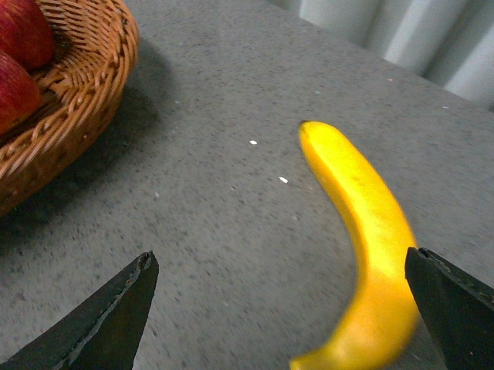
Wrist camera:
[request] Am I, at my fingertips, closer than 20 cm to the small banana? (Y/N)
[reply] Y.
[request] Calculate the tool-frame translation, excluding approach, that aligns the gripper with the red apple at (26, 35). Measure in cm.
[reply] left: 19.6 / up: 5.3
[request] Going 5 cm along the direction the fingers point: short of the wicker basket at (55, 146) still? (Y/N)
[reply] Y.
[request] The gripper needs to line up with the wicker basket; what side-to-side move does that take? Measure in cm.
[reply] left: 12.7
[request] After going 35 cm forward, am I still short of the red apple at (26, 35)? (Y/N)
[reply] N.
